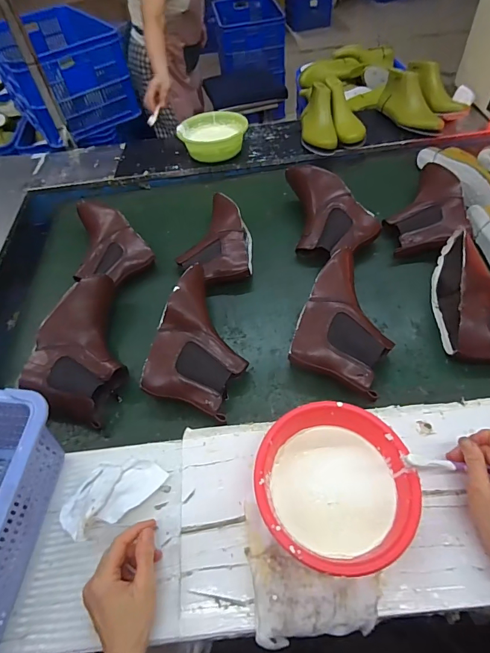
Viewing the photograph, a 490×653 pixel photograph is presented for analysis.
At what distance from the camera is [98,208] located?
0.893 m

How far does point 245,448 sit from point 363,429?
0.560ft

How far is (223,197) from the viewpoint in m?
0.881

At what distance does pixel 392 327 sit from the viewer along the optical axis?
2.316 feet

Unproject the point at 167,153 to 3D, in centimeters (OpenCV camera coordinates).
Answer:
(-22.5, -50.6, 108.3)

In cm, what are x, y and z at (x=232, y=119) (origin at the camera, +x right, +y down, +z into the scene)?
(-3.5, -59.9, 107.0)

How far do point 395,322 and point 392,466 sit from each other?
30.0 cm

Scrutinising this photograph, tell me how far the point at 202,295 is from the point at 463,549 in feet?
1.750

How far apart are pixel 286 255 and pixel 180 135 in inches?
19.21

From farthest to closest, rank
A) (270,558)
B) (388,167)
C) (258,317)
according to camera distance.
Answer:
(388,167), (258,317), (270,558)

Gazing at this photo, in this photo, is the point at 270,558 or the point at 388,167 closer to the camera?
the point at 270,558

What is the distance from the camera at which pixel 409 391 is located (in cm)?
63.0

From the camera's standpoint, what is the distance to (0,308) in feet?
3.684

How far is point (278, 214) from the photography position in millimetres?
898

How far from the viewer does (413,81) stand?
105.1 centimetres

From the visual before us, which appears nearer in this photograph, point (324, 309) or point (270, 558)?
point (270, 558)

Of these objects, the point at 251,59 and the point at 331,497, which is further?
the point at 251,59

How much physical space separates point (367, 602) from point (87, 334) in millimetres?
606

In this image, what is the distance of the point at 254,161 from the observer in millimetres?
1039

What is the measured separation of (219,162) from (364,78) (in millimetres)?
751

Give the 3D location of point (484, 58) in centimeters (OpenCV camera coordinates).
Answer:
(65.9, -73.6, 101.0)

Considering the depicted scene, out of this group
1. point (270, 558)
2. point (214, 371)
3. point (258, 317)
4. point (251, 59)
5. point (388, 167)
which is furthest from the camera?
point (251, 59)

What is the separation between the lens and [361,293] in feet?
2.496
